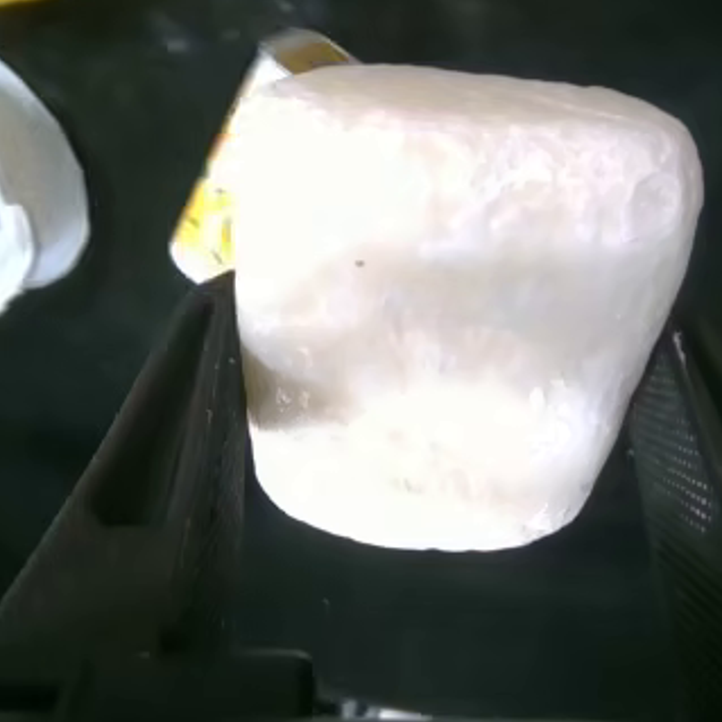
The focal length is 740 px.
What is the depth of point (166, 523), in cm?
8.6
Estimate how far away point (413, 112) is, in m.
0.09
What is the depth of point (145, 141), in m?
0.27
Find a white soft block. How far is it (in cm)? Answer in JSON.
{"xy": [467, 207], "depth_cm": 9.5}
